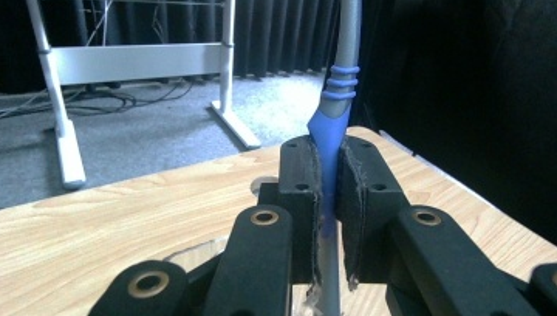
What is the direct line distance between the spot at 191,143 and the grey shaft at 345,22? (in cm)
152.5 centimeters
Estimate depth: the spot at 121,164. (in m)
1.357 meters
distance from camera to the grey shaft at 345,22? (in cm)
9.1 centimeters
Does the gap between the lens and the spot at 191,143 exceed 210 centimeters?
no
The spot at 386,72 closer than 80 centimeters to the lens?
no
